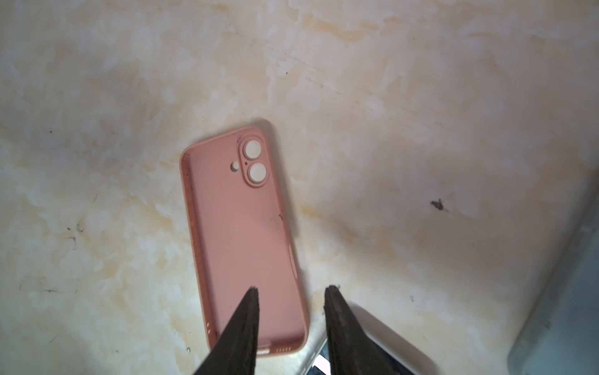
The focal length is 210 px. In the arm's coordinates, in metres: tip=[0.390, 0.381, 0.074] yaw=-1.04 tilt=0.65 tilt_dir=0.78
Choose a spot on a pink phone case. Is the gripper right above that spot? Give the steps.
Pink phone case: pixel (238, 225)
Spot straight below the gripper: (308, 270)
Gap right in the picture ≈ -0.054 m
Gap up in the picture ≈ 0.028 m
Picture right, in the arm's axes = (cos(yaw), sin(yaw)) = (cos(-1.04), sin(-1.04)) = (0.506, -0.862)
Picture up, in the arm's axes = (-sin(yaw), cos(yaw)) = (0.862, 0.506)
Move = gap right · picture right + gap up · picture up = -0.054 · (0.506, -0.862) + 0.028 · (0.862, 0.506) = (-0.003, 0.061) m
Goal = tip + move = (0.390, 0.381) + (-0.003, 0.061) = (0.387, 0.442) m
Length of the move = √((-0.003)² + 0.061²) = 0.061 m
Lined up (within 0.02 m)? 0.061 ≥ 0.02, so no
